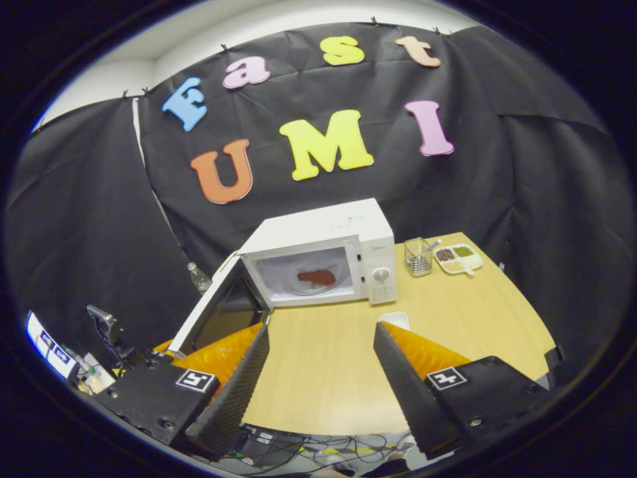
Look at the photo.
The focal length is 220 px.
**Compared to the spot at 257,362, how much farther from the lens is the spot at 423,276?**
That's about 0.534 meters.

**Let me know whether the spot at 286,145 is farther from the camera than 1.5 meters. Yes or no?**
no

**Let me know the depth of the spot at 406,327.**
Close to 0.452 meters.

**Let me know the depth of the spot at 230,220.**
Somewhere near 1.002 meters.

